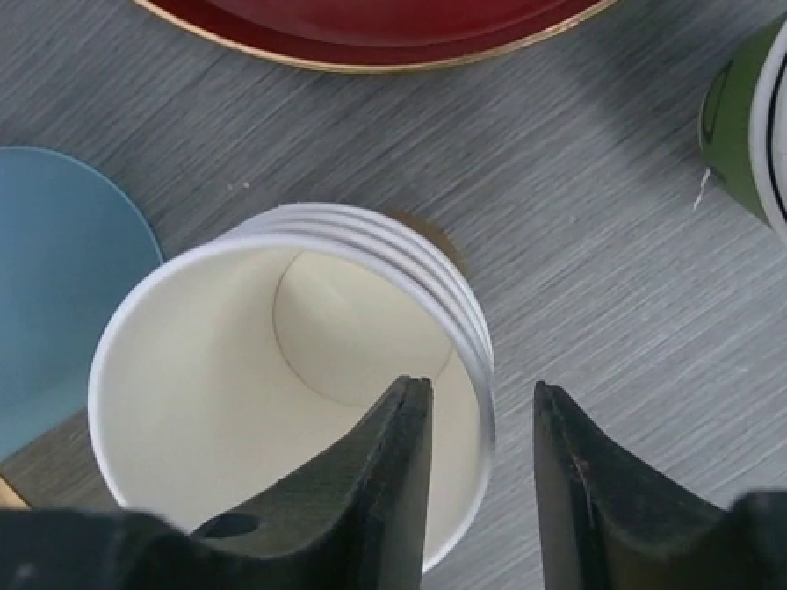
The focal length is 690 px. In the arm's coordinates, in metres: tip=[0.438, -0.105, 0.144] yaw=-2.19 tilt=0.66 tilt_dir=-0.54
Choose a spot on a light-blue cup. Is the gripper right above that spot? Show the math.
Light-blue cup: at (20, 285)
Where the gripper would land: (479, 390)
Offset right in the image ≈ -0.137 m
Offset up in the image ≈ 0.013 m
Image right, in the arm's axes = (cos(yaw), sin(yaw)) = (cos(-2.19), sin(-2.19)) = (-0.580, -0.814)
Image up, in the arm's axes = (-sin(yaw), cos(yaw)) = (0.814, -0.580)
Move = offset right × image right + offset up × image up = -0.137 × (-0.580, -0.814) + 0.013 × (0.814, -0.580) = (0.090, 0.104) m
Goal = tip + move = (0.438, -0.105) + (0.090, 0.104) = (0.528, -0.001) m
Length of the move = √(0.090² + 0.104²) = 0.138 m
Lined up (within 0.02 m)? 0.138 ≥ 0.02, so no
